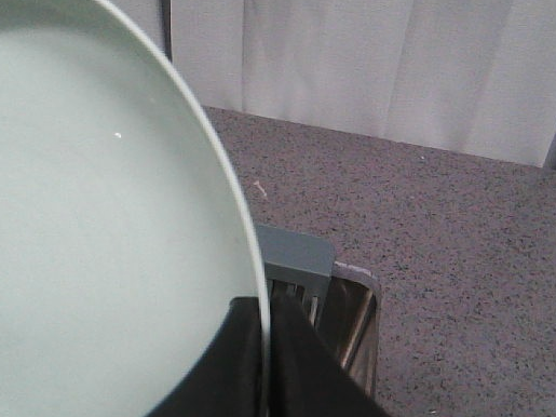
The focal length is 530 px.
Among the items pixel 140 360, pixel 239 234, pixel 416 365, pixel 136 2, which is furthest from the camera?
pixel 136 2

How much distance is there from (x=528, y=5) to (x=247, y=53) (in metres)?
0.236

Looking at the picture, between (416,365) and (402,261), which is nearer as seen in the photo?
(416,365)

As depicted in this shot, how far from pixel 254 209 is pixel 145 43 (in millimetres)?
306

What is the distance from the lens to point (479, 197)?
0.465 m

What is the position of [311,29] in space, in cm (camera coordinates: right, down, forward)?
(2.9, -15.7, 47.1)

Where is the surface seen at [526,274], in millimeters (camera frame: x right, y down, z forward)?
(182, 49, 402)

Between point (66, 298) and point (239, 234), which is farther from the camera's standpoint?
point (66, 298)

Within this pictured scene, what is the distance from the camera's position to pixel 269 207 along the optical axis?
17.05 inches

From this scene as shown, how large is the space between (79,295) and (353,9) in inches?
14.61

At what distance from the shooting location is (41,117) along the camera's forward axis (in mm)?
148

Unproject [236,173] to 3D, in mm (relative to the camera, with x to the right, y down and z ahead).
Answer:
(-35, -30, 463)

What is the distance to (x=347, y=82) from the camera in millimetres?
493

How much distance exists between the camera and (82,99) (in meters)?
0.144

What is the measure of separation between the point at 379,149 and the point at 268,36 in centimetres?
14.7

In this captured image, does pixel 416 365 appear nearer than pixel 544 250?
Yes

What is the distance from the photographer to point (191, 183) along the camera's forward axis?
0.455 feet

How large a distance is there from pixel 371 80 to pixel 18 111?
0.381 m

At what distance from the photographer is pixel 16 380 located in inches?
6.16

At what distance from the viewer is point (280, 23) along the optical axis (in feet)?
1.566

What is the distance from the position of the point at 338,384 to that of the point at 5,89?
12.3 cm

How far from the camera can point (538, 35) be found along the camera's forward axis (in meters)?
0.430

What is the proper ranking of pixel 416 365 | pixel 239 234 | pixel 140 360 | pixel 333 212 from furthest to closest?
pixel 333 212
pixel 416 365
pixel 140 360
pixel 239 234
